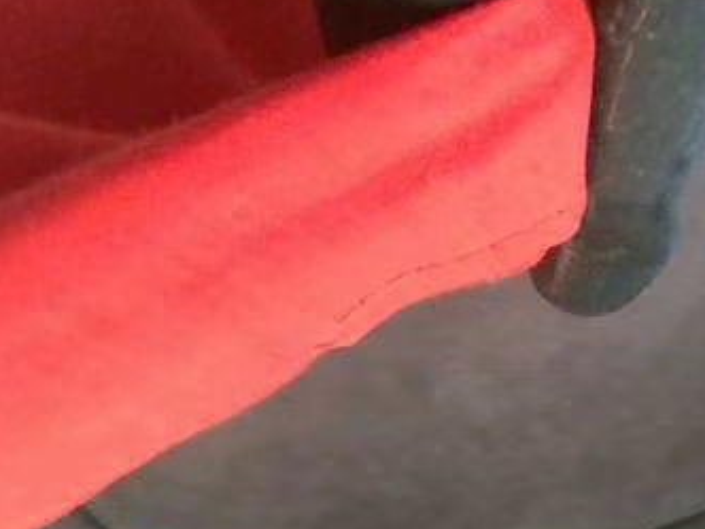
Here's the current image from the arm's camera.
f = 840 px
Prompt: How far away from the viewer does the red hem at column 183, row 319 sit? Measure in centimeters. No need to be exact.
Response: Approximately 7 cm.

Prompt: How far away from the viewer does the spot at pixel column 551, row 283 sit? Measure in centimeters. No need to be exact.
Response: Approximately 9 cm.

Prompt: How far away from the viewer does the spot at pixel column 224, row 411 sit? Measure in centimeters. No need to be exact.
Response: Approximately 7 cm.

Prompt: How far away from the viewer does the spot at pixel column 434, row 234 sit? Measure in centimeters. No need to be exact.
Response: Approximately 7 cm.

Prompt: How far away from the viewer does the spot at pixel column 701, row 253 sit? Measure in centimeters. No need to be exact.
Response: Approximately 47 cm.

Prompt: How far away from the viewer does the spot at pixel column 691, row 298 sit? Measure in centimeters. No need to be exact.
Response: Approximately 49 cm.

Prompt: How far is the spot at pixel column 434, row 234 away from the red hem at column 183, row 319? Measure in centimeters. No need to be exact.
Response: Approximately 2 cm.

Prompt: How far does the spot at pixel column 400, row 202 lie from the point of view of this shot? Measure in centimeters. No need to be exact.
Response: Approximately 6 cm.

